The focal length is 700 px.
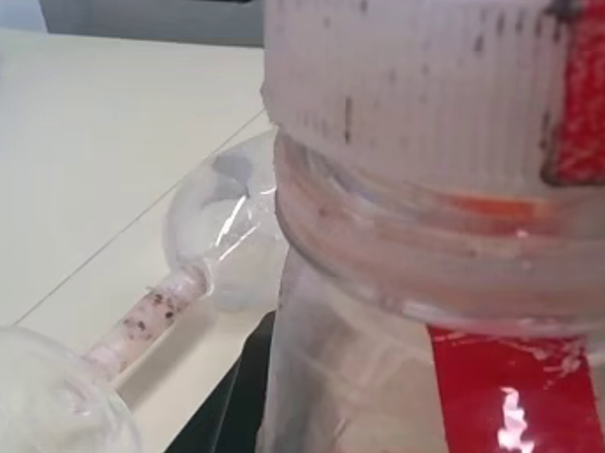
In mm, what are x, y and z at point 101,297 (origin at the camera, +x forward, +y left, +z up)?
(357, 97, -35)

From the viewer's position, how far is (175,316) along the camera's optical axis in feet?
0.97

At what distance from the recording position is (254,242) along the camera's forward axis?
32.4 cm

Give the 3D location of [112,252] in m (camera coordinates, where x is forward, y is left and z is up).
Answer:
(0.391, 0.101, -0.015)

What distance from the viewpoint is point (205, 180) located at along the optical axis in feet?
1.11

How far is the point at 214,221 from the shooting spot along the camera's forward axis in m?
0.33

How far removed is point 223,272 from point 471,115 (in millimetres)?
258

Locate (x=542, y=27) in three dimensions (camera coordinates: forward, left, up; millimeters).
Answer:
(60, -21, 18)

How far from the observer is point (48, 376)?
0.26 m

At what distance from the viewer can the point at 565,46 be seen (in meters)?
0.06

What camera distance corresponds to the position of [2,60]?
693 millimetres

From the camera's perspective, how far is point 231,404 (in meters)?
0.07

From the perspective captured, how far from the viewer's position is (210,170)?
340mm
